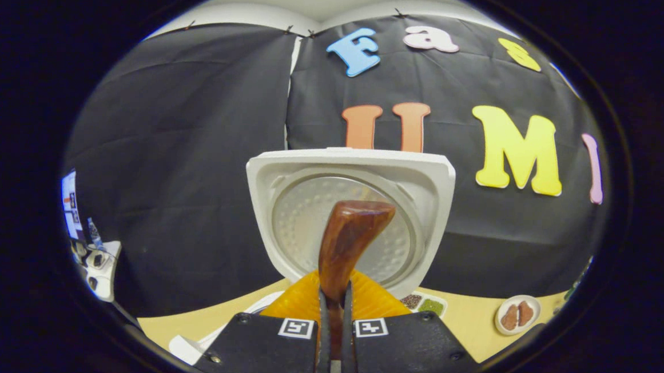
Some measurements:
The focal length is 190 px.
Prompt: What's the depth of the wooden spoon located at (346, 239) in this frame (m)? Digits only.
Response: 0.086

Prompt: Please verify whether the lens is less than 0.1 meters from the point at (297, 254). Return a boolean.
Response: false

